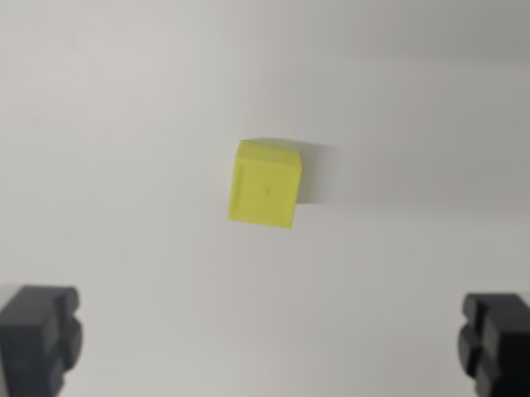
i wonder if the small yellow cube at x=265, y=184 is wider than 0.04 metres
Yes.
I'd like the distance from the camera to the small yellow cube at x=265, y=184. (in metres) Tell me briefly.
0.385 metres.
